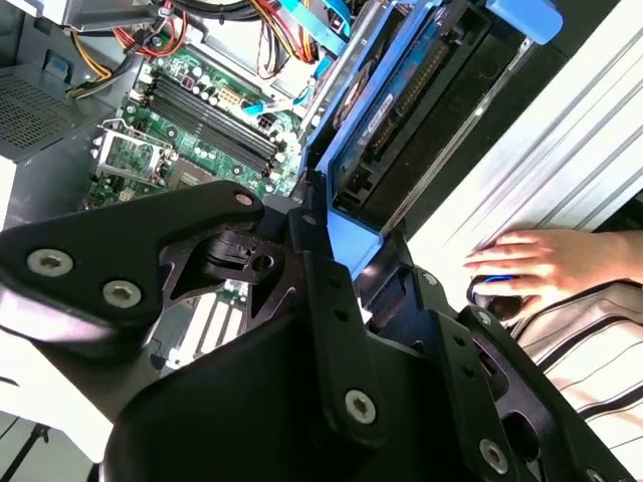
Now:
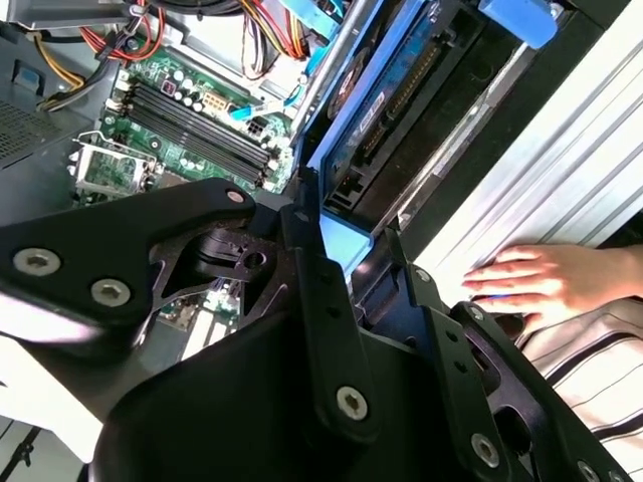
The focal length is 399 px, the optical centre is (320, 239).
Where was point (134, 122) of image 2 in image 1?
[153, 112]
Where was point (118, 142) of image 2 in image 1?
[137, 129]
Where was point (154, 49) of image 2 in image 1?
[176, 47]
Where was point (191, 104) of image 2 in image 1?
[207, 98]
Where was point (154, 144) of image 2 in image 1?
[170, 132]
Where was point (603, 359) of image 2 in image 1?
[597, 341]
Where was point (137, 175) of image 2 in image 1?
[153, 160]
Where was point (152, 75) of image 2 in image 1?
[172, 70]
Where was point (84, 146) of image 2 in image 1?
[108, 131]
